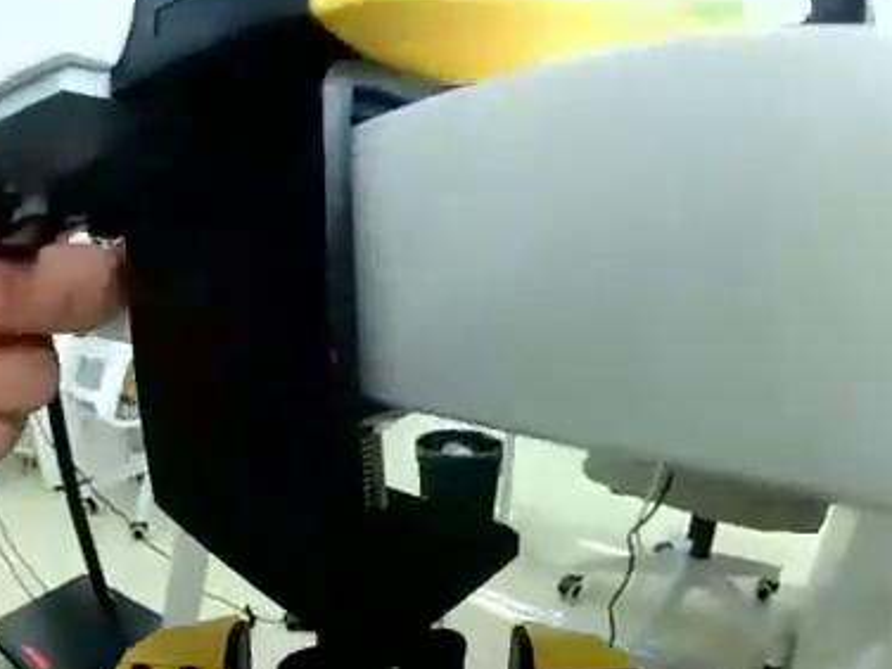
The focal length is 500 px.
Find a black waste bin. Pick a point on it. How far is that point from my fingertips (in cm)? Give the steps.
Where the fingertips would meet: at (426, 588), depth ≈ 12.8 cm
Black waste bin: at (454, 459), depth ≈ 135.1 cm
Forward = object depth − fingertip depth = 135.1 − 12.8 = 122.3 cm
Right of the fingertips ≈ 17.9 cm
Down from the fingertips ≈ 15.0 cm
Straight-line distance = √(forward² + right² + down²) = √(122.3² + 17.9² + 15.0²) = 124.5 cm
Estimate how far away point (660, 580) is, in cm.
100.9
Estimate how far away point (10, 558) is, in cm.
114.8
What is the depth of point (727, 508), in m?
0.678
